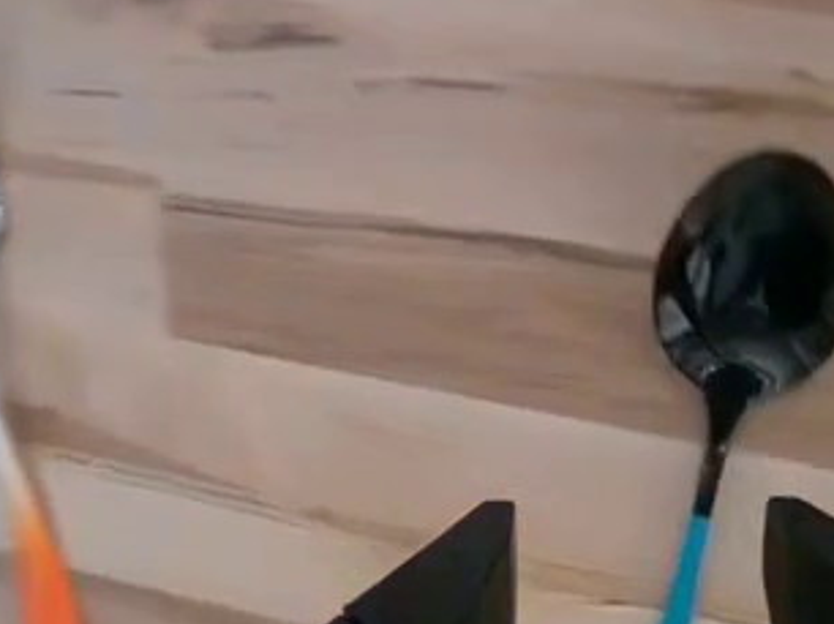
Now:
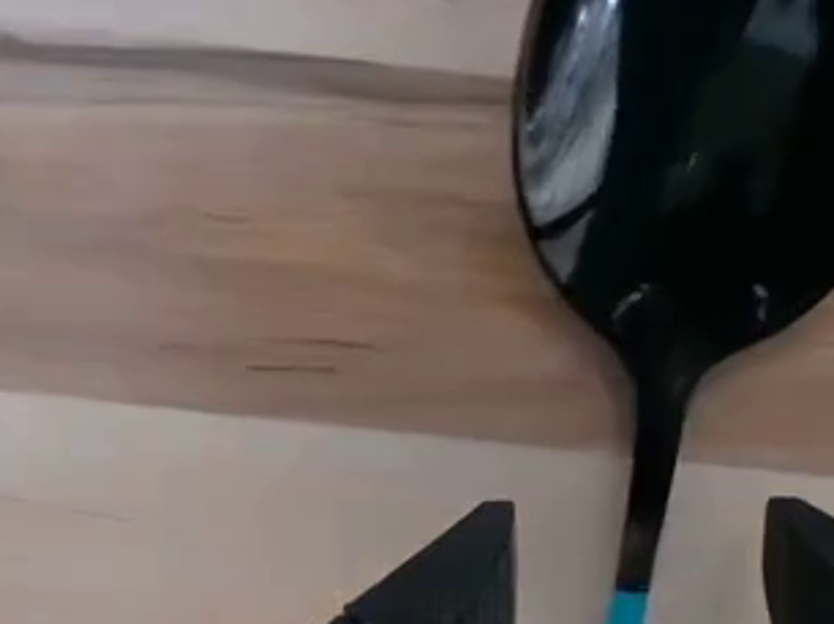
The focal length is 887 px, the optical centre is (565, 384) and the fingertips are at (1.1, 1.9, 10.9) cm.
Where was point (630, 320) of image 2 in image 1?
[706, 378]
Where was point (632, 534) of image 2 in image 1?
[703, 485]
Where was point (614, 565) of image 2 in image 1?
[693, 499]
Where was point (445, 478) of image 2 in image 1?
[611, 446]
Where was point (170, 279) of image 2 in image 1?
[488, 340]
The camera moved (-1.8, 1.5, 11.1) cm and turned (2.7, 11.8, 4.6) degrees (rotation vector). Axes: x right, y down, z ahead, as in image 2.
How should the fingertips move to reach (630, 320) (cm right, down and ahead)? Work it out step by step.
Match in image 1: (706, 378)
Lens distortion: small
With the camera's turn undone = (706, 378) rotated by (-2.7, -11.8, -4.6) degrees = (523, 416)
Parallax in x = 523 − 630 = -107 px
Pixels from centre = 523 − 565 = -42 px
Depth = (focal length × move right − pixels from centre × move ahead) / parallax = (887 × (-1.8) − (-42) × 11.1) / (-107) = (-1596.6 − (-466.2)) / (-107) = -1130.4 / (-107) = 10.6 cm
Right of the camera = (x − centre x) × depth / focal length = (630 − 565) × 10.6 / 887 = 0.8 cm
Down from the camera = (y − centre y) × depth / focal length = (320 − 384) × 10.6 / 887 = -0.8 cm
Offset = (right, down, depth) − fingertips = (0.8, -0.8, 10.6) − (1.1, 1.9, 10.9) = (-0.3, -2.7, -0.3) cm
If I closed now, would that point be between the fingertips? no
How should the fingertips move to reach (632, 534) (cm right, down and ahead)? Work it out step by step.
Match in image 1: (703, 485)
Lens distortion: small
With the camera's turn undone = (703, 485) rotated by (-2.7, -11.8, -4.6) degrees = (529, 522)
Parallax in x = 529 − 632 = -103 px
Pixels from centre = 529 − 565 = -36 px
Depth = (focal length × move right − pixels from centre × move ahead) / parallax = (887 × (-1.8) − (-36) × 11.1) / (-103) = (-1596.6 − (-399.6)) / (-103) = -1197 / (-103) = 11.6 cm
Right of the camera = (x − centre x) × depth / focal length = (632 − 565) × 11.6 / 887 = 0.9 cm
Down from the camera = (y − centre y) × depth / focal length = (534 − 384) × 11.6 / 887 = 2.0 cm
Offset = (right, down, depth) − fingertips = (0.9, 2.0, 11.6) − (1.1, 1.9, 10.9) = (-0.2, 0.1, 0.7) cm
If I closed now, would that point be between the fingertips? maybe
